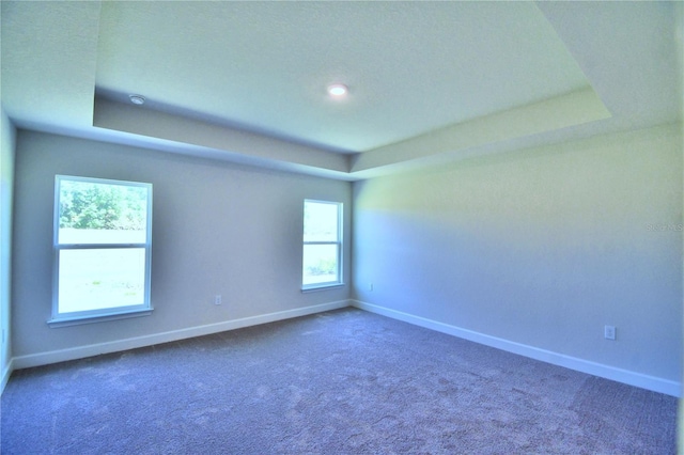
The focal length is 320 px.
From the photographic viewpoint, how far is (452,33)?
1857 mm

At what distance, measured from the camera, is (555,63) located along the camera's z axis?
217cm

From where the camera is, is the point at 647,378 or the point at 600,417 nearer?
the point at 600,417

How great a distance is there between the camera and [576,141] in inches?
122

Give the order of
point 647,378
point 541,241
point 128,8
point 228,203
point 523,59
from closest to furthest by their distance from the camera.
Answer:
point 128,8 → point 523,59 → point 647,378 → point 541,241 → point 228,203

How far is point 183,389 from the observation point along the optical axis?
8.63 ft

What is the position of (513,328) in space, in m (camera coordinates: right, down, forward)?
(1.93, 1.14, 3.56)

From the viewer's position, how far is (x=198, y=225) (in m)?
3.99

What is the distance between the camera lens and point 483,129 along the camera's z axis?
3.24 m

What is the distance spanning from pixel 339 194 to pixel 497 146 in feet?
8.99

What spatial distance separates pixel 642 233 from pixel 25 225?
5613 mm

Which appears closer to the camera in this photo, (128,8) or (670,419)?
(128,8)

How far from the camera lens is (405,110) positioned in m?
3.04

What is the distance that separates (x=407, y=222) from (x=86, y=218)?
12.8ft

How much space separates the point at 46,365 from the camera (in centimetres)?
302

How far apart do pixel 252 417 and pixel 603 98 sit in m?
3.35

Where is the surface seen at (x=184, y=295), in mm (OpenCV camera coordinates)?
(-1936, 834, 3891)

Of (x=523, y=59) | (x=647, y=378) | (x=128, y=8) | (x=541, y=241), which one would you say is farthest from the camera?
(x=541, y=241)

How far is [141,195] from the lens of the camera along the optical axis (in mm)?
3656

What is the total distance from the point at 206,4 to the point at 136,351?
342 cm

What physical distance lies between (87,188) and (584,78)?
462cm

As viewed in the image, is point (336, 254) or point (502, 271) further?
point (336, 254)

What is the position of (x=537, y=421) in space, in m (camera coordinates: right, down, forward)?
(1.37, 1.36, 2.22)
